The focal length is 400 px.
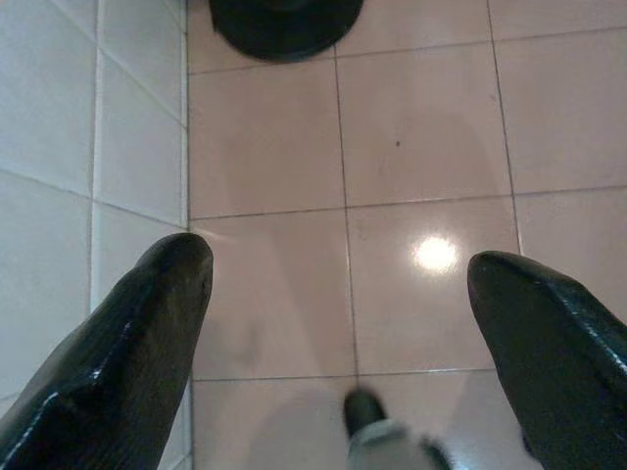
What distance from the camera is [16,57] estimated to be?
1.119 ft

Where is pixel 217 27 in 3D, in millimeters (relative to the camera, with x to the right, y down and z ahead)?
(-188, -388, 747)

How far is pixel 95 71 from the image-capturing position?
1.462ft

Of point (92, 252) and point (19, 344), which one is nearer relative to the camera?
point (19, 344)

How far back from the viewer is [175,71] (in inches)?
26.54

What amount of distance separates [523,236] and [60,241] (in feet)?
2.13

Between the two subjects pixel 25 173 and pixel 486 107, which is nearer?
pixel 25 173

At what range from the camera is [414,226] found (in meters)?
0.67

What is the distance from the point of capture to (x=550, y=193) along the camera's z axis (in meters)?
0.66

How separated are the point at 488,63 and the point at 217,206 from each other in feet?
1.78

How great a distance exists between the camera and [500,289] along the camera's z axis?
87 mm

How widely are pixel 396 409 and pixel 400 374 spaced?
0.06 metres

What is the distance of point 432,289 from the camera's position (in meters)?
0.66

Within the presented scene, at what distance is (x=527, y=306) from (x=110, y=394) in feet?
0.24

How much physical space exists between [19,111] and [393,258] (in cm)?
52.6

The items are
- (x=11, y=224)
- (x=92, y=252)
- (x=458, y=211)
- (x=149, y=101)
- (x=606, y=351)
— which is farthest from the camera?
(x=458, y=211)

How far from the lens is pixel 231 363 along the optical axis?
667 mm

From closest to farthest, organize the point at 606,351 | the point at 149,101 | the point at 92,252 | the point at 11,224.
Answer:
the point at 606,351, the point at 11,224, the point at 92,252, the point at 149,101

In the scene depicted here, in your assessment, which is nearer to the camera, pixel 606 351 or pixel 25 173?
pixel 606 351

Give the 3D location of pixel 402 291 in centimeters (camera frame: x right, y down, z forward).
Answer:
(14.0, 9.6, 66.0)

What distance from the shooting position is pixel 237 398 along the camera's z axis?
65.9cm

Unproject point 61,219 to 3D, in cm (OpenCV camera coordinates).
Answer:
(-24.5, -1.3, 37.7)

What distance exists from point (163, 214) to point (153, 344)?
576 millimetres
